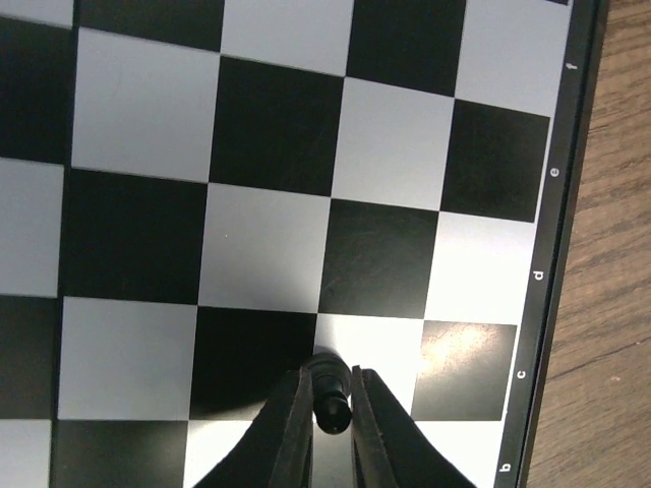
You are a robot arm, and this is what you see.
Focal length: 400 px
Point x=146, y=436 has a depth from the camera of 0.104 metres.
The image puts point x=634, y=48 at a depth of 0.139 metres.
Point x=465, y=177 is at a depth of 0.114 metres.
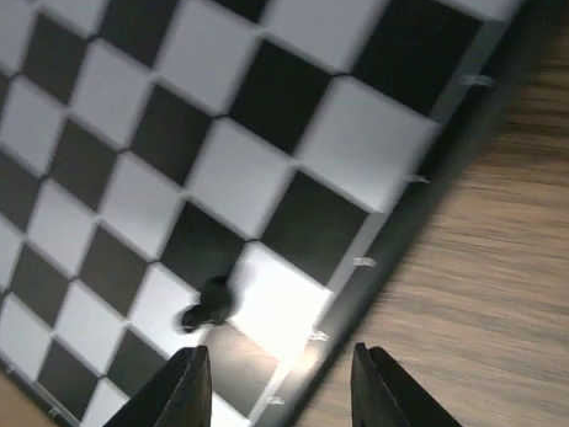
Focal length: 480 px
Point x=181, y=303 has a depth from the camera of 0.185 metres.
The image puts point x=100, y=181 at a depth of 0.191 metres.
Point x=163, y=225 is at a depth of 0.183 metres.
